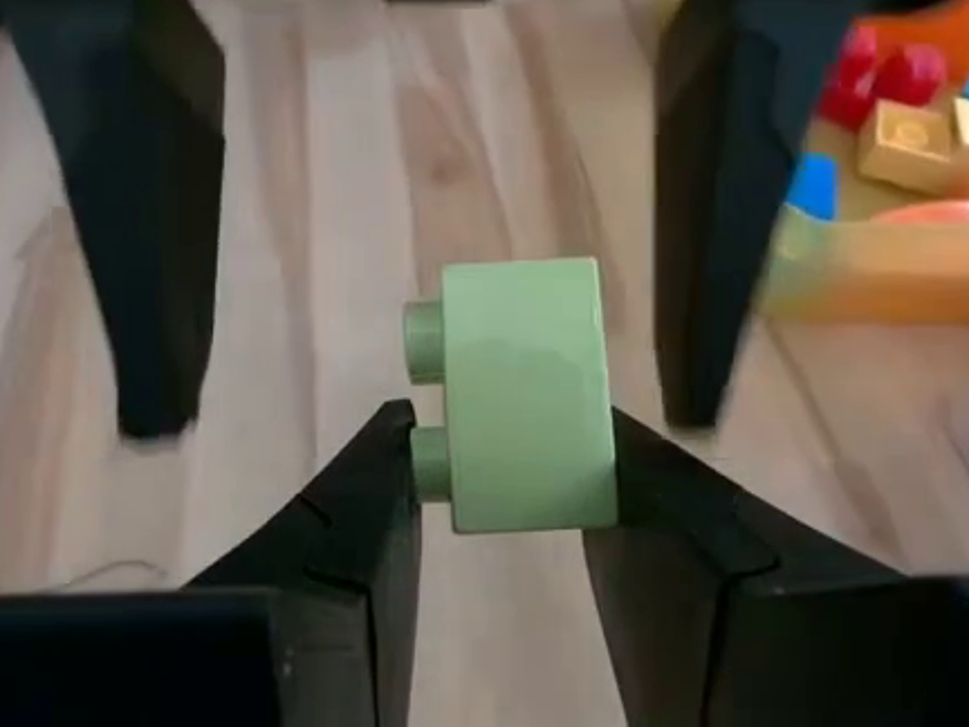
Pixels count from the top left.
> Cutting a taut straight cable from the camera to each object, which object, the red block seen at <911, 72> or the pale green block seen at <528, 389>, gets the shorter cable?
the pale green block
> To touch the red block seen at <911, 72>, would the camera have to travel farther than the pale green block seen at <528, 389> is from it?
yes
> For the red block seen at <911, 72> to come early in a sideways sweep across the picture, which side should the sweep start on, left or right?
right
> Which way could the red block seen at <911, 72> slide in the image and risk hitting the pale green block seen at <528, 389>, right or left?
left
